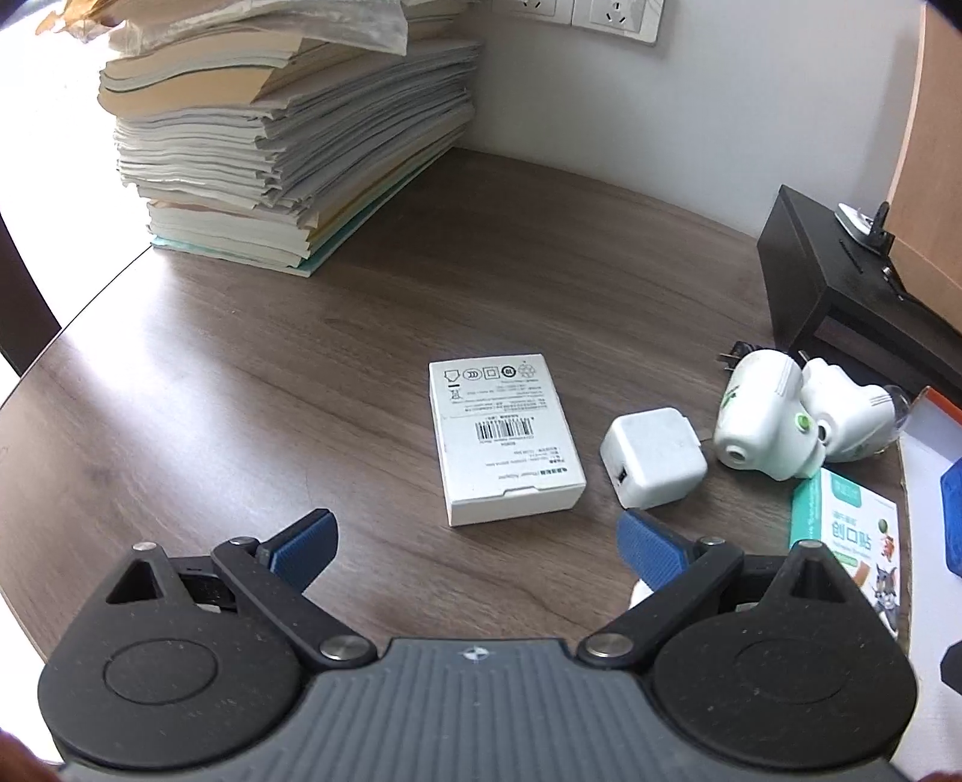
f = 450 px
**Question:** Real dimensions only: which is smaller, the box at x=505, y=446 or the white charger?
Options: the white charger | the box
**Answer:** the white charger

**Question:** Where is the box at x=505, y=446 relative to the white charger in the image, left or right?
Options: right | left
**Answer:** left

